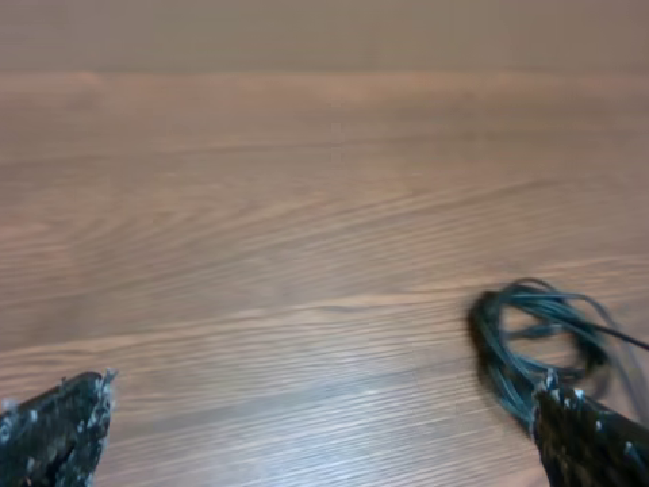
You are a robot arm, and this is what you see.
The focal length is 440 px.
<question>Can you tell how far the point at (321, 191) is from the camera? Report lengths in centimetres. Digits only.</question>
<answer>45.6</answer>
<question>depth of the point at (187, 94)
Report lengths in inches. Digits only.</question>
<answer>21.0</answer>
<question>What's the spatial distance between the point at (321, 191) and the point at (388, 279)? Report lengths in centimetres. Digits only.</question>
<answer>12.2</answer>
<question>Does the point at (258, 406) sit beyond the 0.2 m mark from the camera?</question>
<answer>Yep.</answer>
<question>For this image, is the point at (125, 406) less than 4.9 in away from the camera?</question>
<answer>Nope.</answer>
